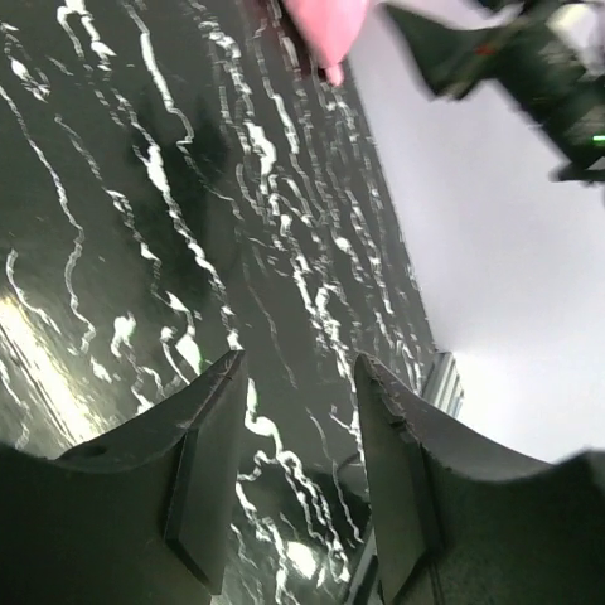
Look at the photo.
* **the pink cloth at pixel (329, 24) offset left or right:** Right: 0.020 m
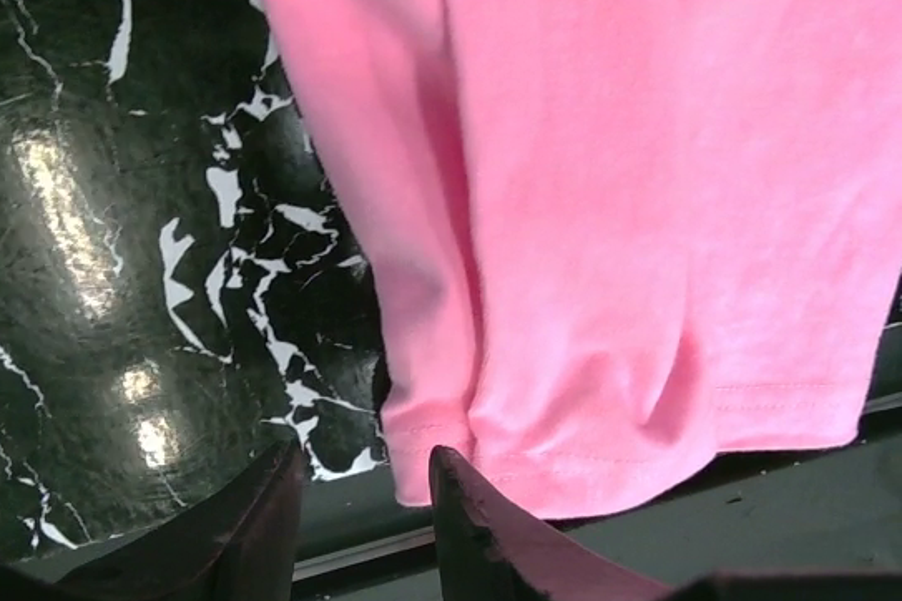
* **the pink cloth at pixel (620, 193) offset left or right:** Right: 0.056 m
